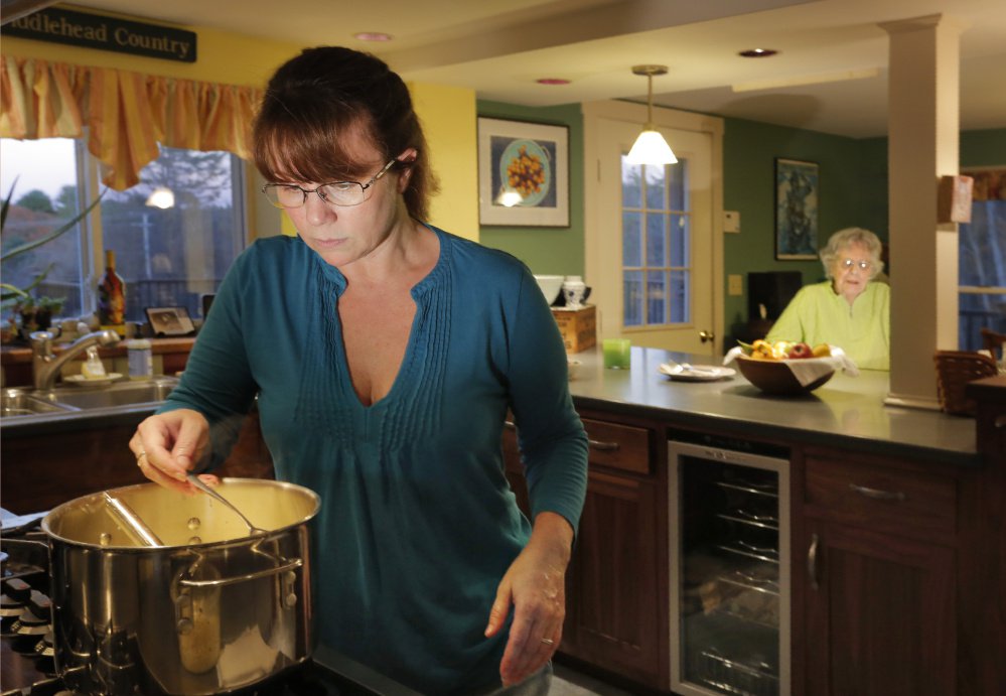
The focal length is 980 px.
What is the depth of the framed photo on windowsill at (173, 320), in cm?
397.3
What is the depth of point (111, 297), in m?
3.76
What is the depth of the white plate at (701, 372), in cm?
348.6
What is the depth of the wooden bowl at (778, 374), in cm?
307.6
